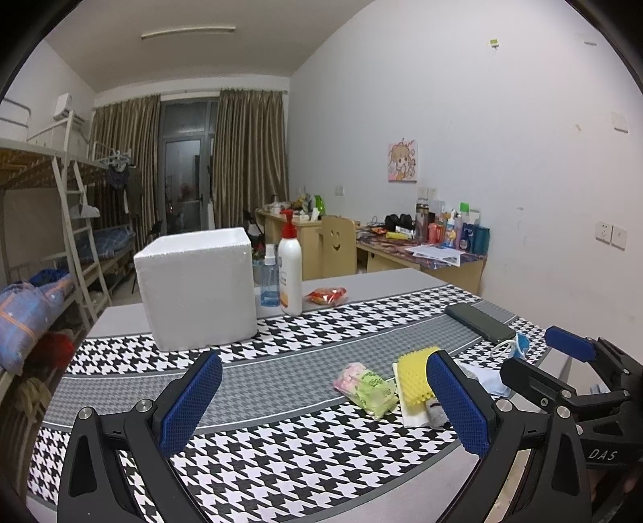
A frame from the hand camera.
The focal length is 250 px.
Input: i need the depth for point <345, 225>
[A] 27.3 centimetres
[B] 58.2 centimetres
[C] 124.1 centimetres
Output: [C] 124.1 centimetres
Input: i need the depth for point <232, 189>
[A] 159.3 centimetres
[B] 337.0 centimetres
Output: [B] 337.0 centimetres
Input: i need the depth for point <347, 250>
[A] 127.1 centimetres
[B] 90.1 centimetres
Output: [A] 127.1 centimetres
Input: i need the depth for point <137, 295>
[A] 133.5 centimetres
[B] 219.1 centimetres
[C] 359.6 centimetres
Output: [B] 219.1 centimetres
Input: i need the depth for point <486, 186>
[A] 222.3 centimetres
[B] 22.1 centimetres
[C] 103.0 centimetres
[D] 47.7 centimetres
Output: [C] 103.0 centimetres
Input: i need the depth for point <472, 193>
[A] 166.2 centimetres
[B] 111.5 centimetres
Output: [B] 111.5 centimetres
